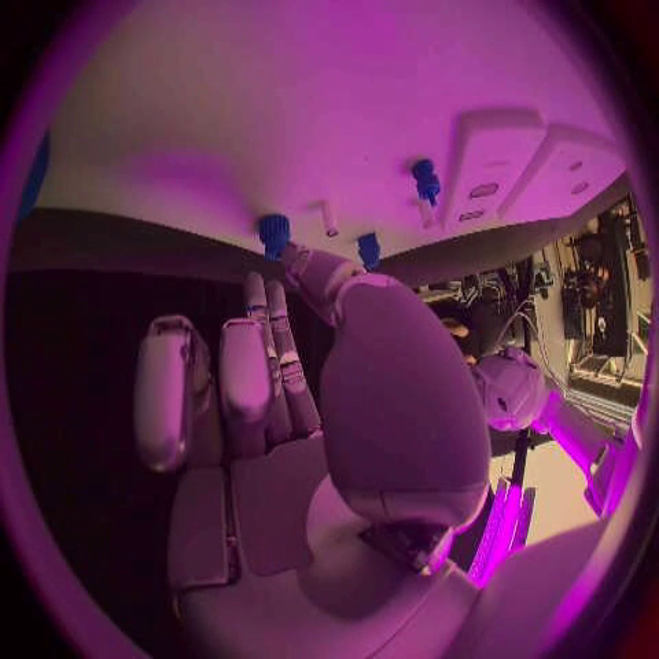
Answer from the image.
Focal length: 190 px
nearer item, the surface at (251, 218) vs the surface at (205, 209) - the surface at (205, 209)
nearer item, the surface at (293, 191) vs the surface at (305, 139) - the surface at (305, 139)
estimated depth of the surface at (299, 202) - 4.3 inches
lens-to-surface at (302, 202) distance - 4.3 inches
the surface at (315, 203) range from camera - 4.5 inches
